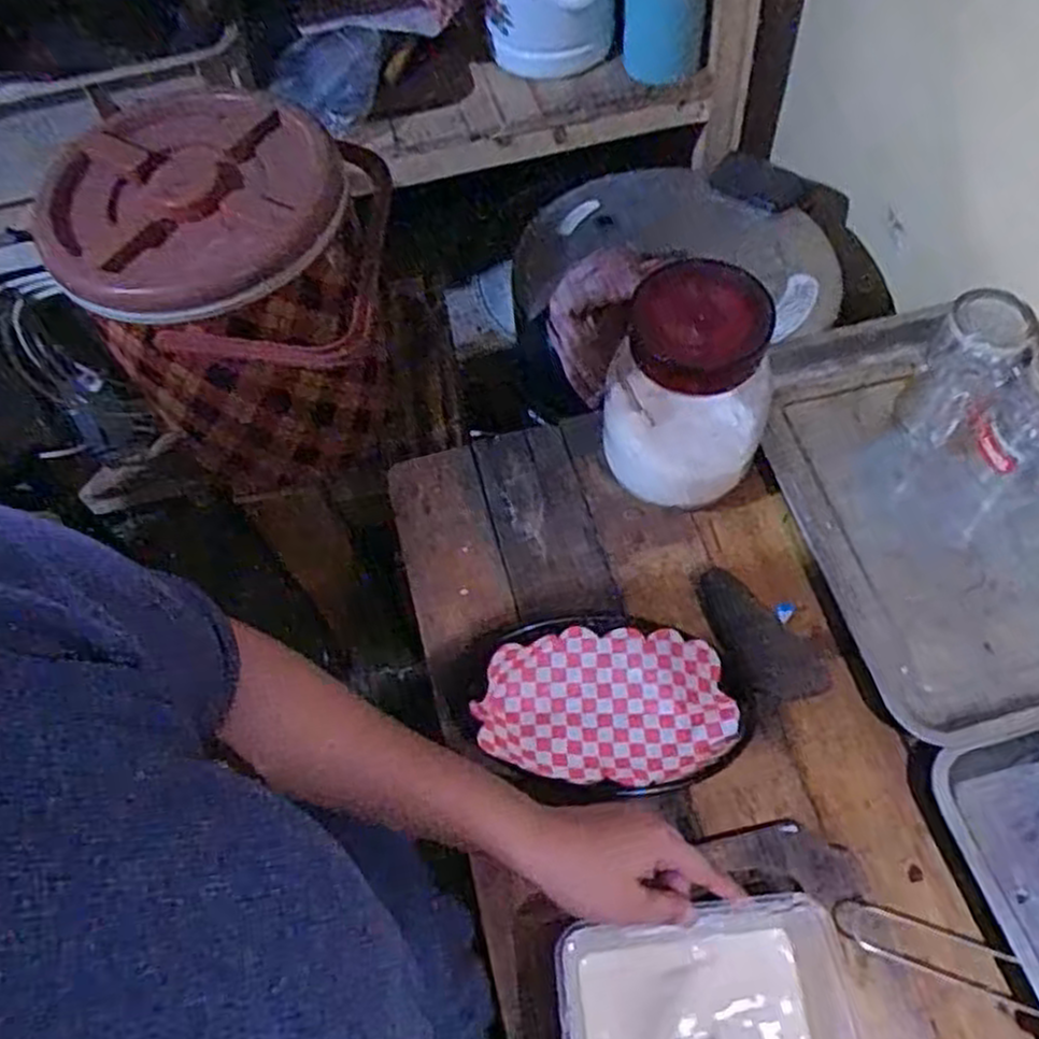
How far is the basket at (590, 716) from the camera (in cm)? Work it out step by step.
Edges: (484, 679), (747, 731)
True span ≈ 20.6 cm
Span in the image = √((747 - 484)² + (731 - 679)²) = 268 px
Focal length ≈ 830 px
Distance from the camera = focal length · true span / span in the image = 830 · 20.6 / 268 = 63.8 cm
